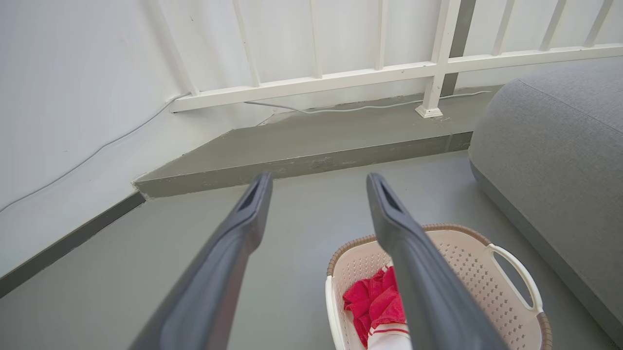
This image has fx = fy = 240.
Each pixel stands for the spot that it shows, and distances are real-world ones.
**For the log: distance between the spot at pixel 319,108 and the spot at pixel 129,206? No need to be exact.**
I get 74 cm.

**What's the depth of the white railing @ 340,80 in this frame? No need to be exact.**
That's 72 cm.

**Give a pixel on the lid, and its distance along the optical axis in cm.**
I don't see the lid anywhere in the frame.

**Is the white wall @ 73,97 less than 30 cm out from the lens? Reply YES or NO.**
NO

